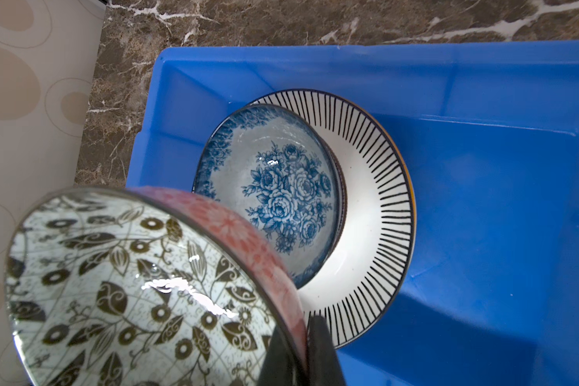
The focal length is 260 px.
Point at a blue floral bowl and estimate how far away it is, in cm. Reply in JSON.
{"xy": [269, 169], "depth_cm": 21.8}
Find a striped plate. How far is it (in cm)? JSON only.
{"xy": [354, 286], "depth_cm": 21.2}
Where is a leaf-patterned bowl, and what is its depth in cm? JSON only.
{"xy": [155, 308], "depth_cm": 13.3}
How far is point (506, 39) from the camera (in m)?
0.220
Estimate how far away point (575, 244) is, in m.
0.173
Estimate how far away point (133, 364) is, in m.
0.125
